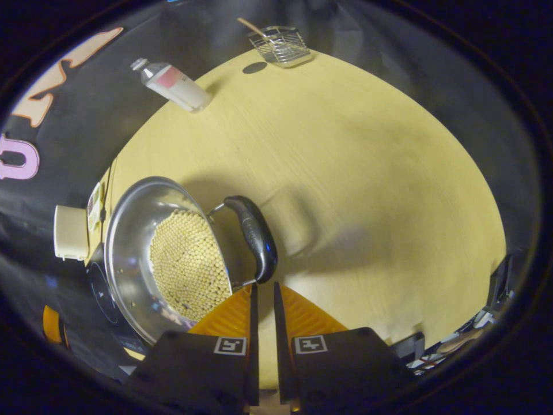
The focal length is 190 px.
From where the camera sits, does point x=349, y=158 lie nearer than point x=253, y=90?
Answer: yes
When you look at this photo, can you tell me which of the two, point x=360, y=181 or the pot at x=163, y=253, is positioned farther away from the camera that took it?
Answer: The pot at x=163, y=253.
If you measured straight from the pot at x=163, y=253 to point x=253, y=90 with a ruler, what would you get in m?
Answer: Roughly 0.347 m in a straight line.
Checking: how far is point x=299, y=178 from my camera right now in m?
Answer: Roughly 0.201 m from the viewpoint.
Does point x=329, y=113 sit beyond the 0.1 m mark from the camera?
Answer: yes
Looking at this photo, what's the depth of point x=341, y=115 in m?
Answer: Maybe 0.197 m.
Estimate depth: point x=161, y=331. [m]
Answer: The camera is 0.189 m from point x=161, y=331.
